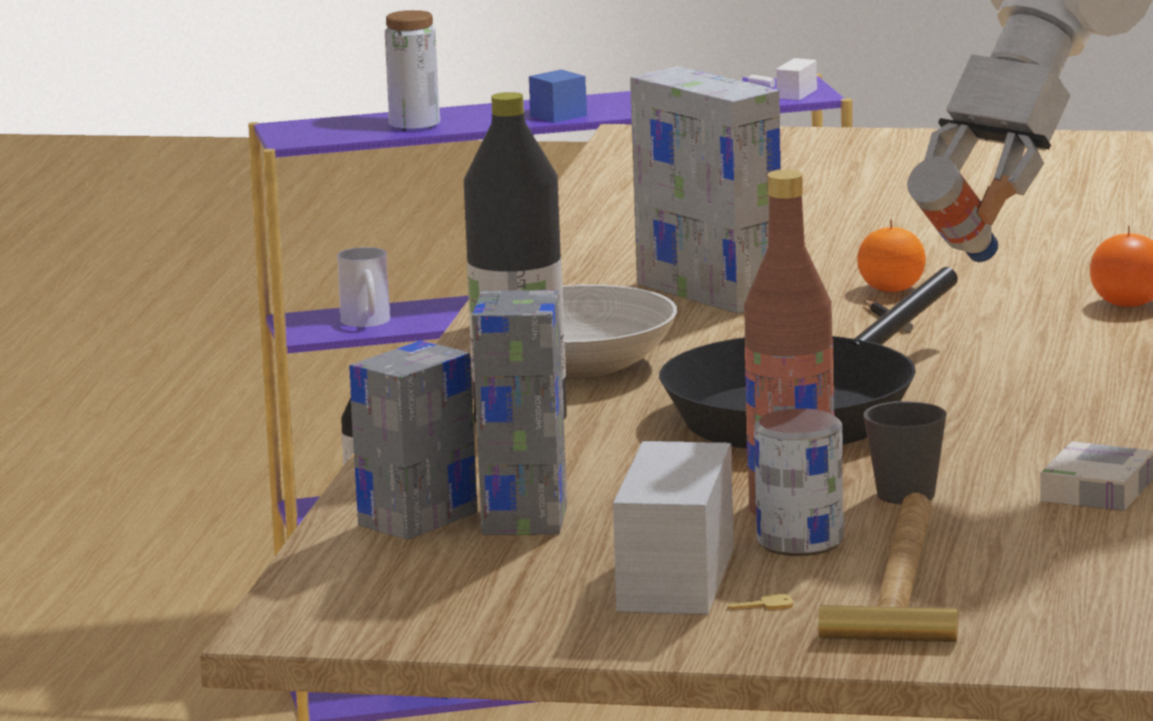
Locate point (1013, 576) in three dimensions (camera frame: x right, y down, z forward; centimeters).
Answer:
(36.4, 17.9, 331.8)

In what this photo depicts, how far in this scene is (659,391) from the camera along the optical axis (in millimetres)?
3826

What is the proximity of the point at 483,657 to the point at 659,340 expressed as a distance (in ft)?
2.444

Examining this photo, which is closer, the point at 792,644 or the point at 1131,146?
the point at 792,644

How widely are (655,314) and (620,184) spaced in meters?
0.640

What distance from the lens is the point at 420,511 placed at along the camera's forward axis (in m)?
3.458

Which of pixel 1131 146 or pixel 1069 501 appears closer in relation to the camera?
pixel 1069 501

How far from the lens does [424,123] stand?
5.217m

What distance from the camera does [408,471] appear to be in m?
3.438

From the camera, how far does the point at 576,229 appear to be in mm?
4386

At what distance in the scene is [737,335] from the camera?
13.088ft

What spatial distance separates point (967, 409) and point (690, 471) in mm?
512

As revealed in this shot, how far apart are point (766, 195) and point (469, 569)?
2.641 ft

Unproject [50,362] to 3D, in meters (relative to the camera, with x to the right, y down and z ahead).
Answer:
(-0.926, 0.004, 7.034)

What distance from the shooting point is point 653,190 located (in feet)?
13.514

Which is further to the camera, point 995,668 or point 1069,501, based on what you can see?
point 1069,501

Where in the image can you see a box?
(520,412)

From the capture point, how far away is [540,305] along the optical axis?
134.72 inches
